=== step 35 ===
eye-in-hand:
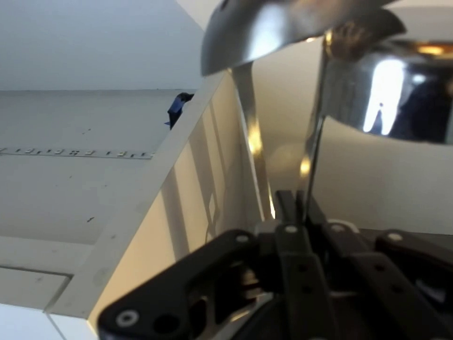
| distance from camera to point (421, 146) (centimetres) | 41 |
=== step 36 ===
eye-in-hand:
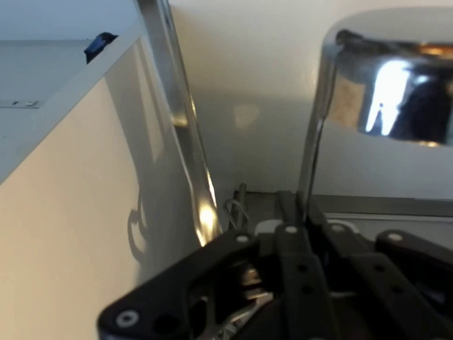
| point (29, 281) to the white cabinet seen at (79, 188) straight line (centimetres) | 6 |
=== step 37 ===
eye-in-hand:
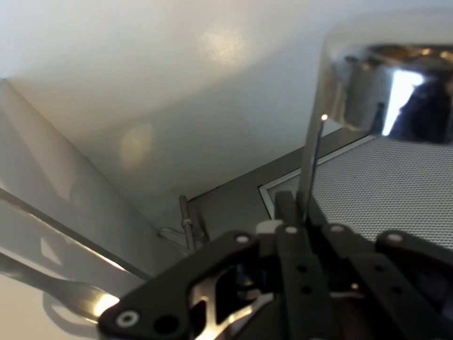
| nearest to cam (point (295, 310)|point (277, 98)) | point (295, 310) |
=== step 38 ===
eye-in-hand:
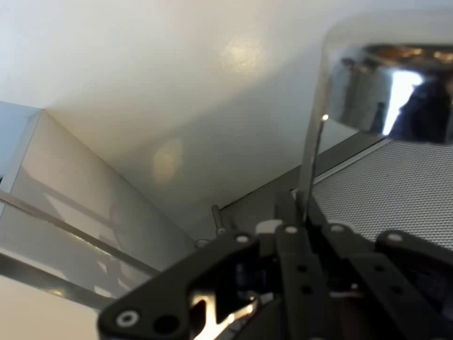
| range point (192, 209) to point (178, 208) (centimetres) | 2 |
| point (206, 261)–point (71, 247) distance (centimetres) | 22 |
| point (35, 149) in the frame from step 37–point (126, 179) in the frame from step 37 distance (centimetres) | 13 |
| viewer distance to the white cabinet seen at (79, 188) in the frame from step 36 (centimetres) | 20 |
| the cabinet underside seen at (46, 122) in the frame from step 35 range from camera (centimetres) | 39 |
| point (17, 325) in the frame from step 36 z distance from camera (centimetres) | 15 |
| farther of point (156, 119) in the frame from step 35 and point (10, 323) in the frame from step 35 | point (156, 119) in the frame from step 35 |
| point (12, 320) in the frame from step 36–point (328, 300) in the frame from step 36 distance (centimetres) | 14 |
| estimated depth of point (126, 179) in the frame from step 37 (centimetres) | 44 |
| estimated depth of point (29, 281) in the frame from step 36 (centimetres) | 16 |
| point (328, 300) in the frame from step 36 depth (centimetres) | 8 |
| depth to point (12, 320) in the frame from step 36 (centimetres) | 15 |
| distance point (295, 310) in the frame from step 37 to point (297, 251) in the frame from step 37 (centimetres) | 3 |
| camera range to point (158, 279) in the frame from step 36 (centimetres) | 10 |
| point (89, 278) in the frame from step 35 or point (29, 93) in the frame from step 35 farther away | point (29, 93) in the frame from step 35 |
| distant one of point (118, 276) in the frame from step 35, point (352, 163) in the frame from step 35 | point (352, 163) in the frame from step 35 |
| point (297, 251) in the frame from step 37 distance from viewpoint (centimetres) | 11 |
